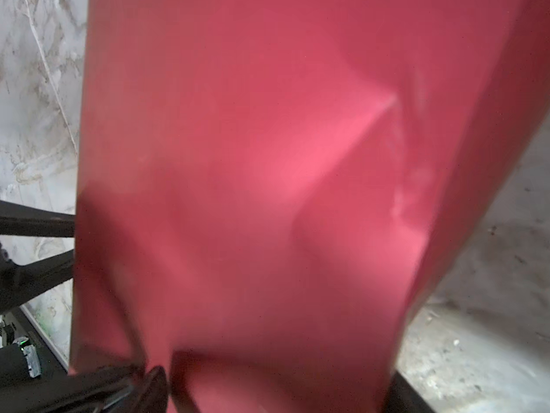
Q1. Work out how far the spot at pixel (117, 395) is from the camera's viewpoint.
A) 0.184 m
B) 0.106 m
A1. B

Q2. Depth to the spot at pixel (540, 152), please.
A) 0.072 m
B) 0.145 m
C) 0.102 m
D) 0.207 m
A2. C

Q3. depth from camera for the spot at pixel (27, 34)
A) 0.176 m
B) 0.312 m
A3. B

Q4. please estimate depth for the spot at pixel (417, 398)
A) 0.076 m
B) 0.152 m
A4. A

Q5. Depth of the spot at pixel (16, 82) from the viewer?
A) 0.339 m
B) 0.653 m
A5. A

Q6. Estimate the camera's range to the spot at pixel (6, 68).
A) 0.352 m
B) 0.520 m
A6. A

